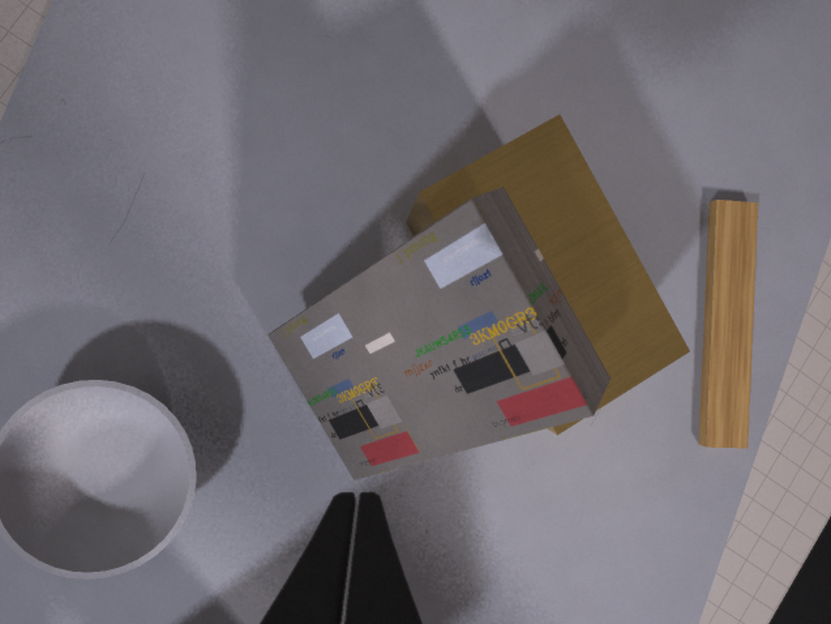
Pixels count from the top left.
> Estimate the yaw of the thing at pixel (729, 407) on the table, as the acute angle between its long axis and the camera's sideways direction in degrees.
87
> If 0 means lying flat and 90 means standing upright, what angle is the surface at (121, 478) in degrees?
0
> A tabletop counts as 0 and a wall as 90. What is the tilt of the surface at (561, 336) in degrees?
47
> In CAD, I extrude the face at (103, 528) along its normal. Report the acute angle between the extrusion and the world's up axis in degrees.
41
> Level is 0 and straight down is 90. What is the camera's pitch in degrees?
84
